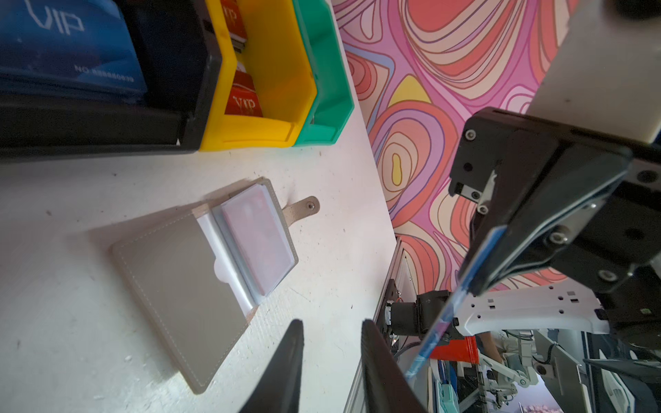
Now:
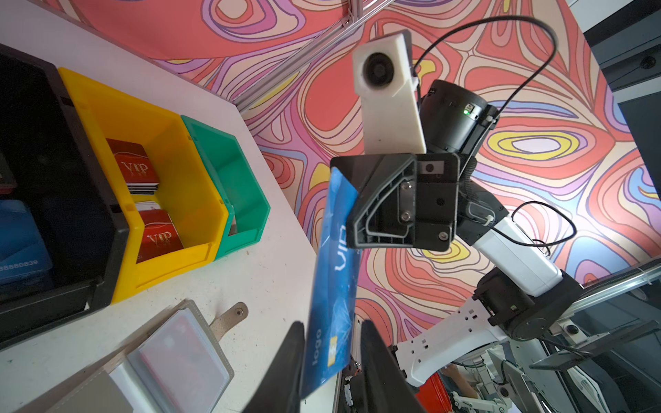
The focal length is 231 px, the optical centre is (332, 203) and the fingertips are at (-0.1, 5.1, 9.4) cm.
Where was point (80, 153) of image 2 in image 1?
out of view
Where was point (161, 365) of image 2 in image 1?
[240, 228]
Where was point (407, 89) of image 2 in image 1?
out of view
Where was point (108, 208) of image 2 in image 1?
[202, 25]
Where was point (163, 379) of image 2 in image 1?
[241, 241]
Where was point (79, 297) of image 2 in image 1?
[170, 128]
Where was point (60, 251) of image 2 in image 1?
[154, 76]
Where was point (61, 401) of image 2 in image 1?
[158, 226]
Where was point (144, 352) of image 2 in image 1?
[226, 210]
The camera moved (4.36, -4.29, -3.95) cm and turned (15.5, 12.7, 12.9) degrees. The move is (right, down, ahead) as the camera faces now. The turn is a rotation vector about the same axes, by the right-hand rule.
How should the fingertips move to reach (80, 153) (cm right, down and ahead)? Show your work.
In image 1: out of view, so can't triangulate
Estimated depth ≈ 17.2 cm
Right of the camera ≈ -18.8 cm
Down from the camera ≈ -3.5 cm
Offset = (right, down, depth) - fingertips = (-18.8, -3.5, 17.2) - (-0.1, 5.1, 9.4) = (-18.7, -8.6, 7.8) cm
Between the fingers? no
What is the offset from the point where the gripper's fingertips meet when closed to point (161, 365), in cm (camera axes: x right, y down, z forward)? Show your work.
In image 1: (240, 228)
Lens distortion: small, but non-square pixels can throw off triangulation
Estimated depth ≈ 21.4 cm
Right of the camera ≈ -15.9 cm
Down from the camera ≈ 14.1 cm
Offset = (right, down, depth) - fingertips = (-15.9, 14.1, 21.4) - (-0.1, 5.1, 9.4) = (-15.8, 9.0, 12.0) cm
Between the fingers? no
